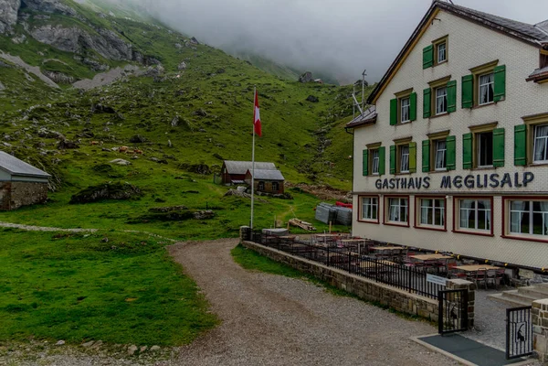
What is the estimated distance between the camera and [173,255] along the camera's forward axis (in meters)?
26.8

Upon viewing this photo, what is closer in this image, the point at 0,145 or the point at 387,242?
the point at 387,242

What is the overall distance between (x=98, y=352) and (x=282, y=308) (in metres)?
7.10

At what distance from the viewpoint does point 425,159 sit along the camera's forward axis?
83.1ft

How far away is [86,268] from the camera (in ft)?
74.1

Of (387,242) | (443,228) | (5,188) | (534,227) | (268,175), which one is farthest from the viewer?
(268,175)

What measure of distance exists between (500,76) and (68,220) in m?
39.9

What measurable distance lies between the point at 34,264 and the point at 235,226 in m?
19.6

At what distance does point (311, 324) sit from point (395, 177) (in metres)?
17.6

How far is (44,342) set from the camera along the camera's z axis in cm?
1184

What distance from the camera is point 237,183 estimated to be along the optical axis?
230 feet

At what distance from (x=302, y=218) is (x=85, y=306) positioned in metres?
34.0

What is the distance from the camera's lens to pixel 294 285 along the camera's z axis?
760 inches

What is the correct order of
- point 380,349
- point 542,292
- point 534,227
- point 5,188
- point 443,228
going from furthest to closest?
point 5,188 → point 443,228 → point 534,227 → point 542,292 → point 380,349

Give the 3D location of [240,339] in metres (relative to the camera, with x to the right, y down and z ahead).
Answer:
(-1.11, 5.17, 12.14)

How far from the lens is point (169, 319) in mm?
13719

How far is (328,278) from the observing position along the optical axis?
63.6 ft

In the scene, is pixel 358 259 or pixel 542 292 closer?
pixel 542 292

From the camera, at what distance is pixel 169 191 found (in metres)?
55.4

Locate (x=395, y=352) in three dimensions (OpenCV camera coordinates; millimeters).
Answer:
(3638, 5055, 10914)

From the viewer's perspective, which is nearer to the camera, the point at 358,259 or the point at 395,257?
the point at 358,259

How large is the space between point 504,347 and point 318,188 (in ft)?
209

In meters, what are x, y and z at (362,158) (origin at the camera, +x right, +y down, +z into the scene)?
(7.69, -2.11, 31.92)
